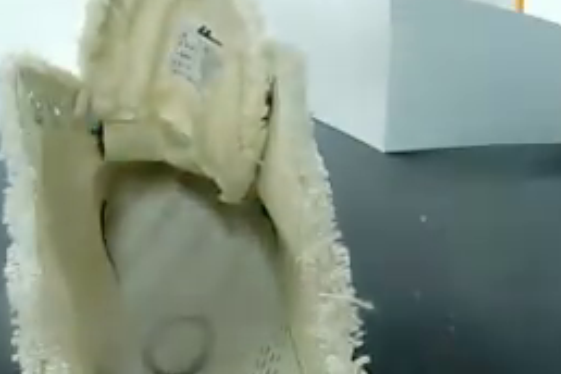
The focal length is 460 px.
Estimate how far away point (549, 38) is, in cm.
34.2
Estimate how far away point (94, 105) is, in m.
0.149
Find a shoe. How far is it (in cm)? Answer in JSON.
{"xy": [183, 298], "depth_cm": 14.4}
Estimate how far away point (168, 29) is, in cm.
13.9
